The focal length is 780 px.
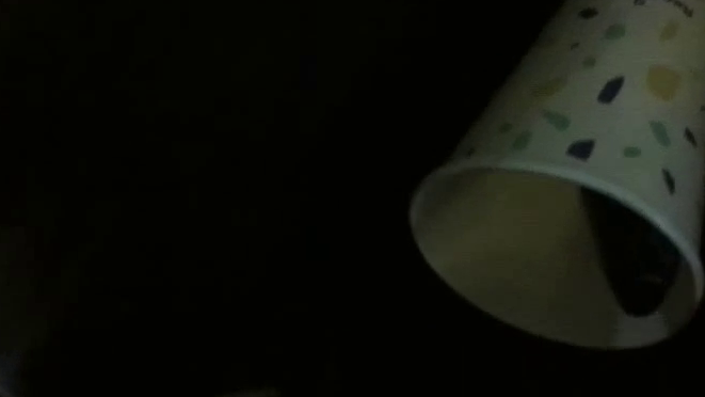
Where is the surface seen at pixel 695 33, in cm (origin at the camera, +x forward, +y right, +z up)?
(25.1, 11.2, 5.4)

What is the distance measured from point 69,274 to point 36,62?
0.140 ft

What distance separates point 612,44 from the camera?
239 millimetres

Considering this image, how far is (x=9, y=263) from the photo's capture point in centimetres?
15.3

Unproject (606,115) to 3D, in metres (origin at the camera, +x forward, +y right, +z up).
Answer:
(0.213, 0.070, 0.023)

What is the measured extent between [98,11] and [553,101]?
0.406ft

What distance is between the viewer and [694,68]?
0.239 meters

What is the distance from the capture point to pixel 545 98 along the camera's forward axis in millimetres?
225

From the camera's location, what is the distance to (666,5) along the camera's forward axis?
0.255m

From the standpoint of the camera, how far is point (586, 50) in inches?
9.47

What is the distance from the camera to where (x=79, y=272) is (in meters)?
0.166

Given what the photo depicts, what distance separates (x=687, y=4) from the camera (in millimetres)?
258

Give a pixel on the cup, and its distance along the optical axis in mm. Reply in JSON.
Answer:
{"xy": [572, 106], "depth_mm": 218}
